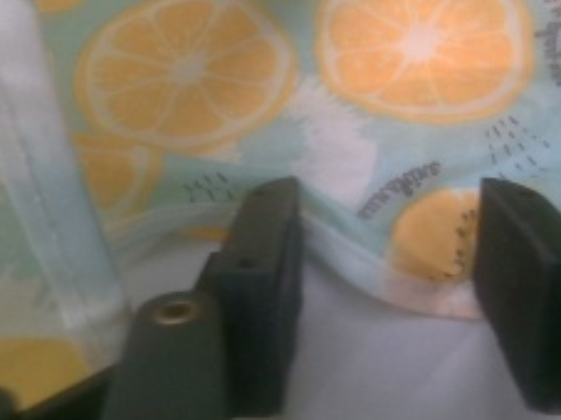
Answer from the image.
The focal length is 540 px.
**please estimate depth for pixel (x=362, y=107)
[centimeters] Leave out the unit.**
11.8

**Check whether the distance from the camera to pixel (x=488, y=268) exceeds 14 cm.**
No.

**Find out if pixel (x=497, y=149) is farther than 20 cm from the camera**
No.

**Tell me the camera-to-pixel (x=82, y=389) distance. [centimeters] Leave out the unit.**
6.8

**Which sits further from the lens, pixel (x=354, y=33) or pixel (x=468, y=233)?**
pixel (x=354, y=33)

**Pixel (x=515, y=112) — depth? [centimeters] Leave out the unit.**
10.3

